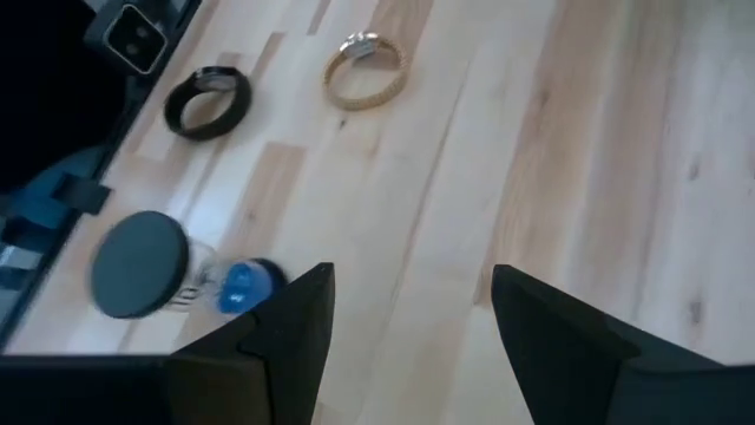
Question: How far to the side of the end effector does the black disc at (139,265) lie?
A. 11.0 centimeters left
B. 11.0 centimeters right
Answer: A

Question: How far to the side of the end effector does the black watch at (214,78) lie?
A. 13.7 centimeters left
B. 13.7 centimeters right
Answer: A

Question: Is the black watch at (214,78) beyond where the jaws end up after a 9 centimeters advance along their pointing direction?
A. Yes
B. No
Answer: A

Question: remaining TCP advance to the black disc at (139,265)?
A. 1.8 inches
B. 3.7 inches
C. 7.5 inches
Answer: A

